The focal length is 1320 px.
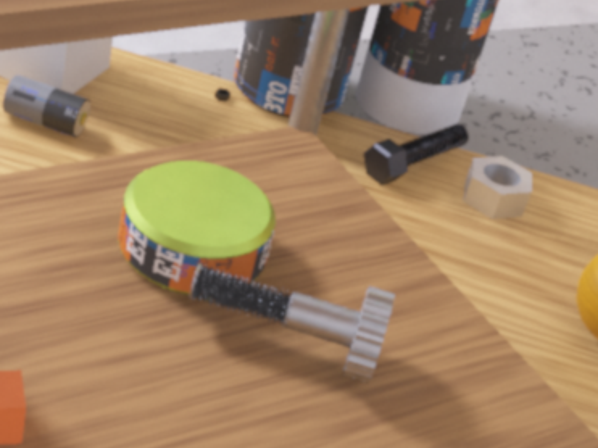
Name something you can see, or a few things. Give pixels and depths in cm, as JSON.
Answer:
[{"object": "battery", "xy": [45, 105], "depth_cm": 81.5}, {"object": "bolt", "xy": [307, 315], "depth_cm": 67.8}]

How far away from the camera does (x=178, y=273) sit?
0.70 metres

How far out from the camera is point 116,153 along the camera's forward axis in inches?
32.50

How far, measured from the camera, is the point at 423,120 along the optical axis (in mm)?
913

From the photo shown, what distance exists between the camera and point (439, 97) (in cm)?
90.3

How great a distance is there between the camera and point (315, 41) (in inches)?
32.77

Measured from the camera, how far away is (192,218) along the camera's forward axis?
714 mm

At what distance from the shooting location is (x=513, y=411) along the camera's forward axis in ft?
2.30

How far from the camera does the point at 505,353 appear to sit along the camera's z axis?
2.413ft
